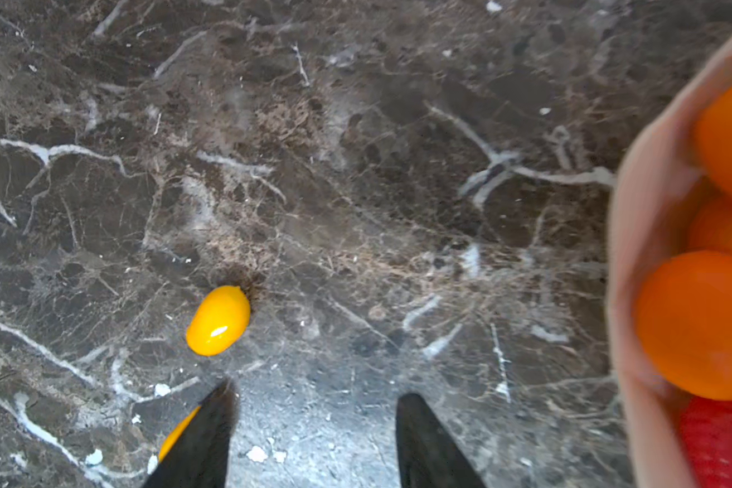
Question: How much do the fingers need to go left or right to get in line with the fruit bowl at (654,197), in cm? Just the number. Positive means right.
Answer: 11.9

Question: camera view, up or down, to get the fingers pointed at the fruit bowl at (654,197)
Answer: up

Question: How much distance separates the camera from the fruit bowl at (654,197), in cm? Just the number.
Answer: 12.9

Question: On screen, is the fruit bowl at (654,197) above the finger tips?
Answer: yes

